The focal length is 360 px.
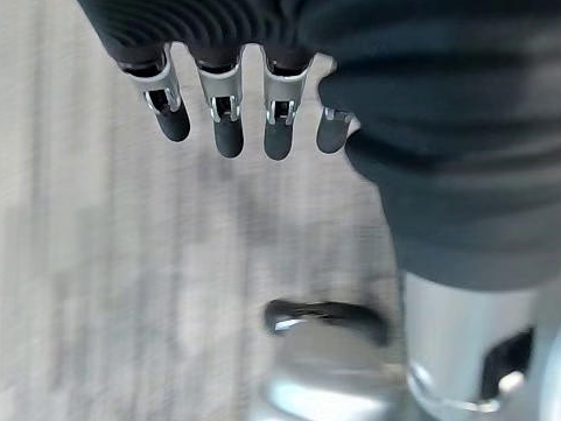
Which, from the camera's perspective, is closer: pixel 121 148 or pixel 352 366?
pixel 352 366

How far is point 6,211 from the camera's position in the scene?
520 mm

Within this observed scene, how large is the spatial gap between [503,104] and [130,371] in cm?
57.8

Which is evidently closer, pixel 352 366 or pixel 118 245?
pixel 352 366

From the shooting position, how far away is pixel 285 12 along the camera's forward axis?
64 mm

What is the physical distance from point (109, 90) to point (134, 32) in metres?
0.515

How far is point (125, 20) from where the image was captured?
8.7 centimetres

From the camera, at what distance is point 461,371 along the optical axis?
0.077 metres

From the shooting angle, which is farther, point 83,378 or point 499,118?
point 83,378

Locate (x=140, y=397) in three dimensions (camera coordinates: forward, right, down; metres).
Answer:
(0.509, -0.202, 0.269)

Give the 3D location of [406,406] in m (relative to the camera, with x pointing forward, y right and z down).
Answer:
(0.146, 0.050, 0.079)

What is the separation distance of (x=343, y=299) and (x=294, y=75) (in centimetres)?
42.8

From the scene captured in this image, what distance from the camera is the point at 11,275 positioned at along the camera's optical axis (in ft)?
1.692

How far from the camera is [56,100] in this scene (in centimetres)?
53.5

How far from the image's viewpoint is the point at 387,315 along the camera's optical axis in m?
0.524

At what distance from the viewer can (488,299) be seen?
0.219ft

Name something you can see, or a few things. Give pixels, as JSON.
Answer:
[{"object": "floor", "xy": [26, 278]}]

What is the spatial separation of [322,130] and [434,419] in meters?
0.119
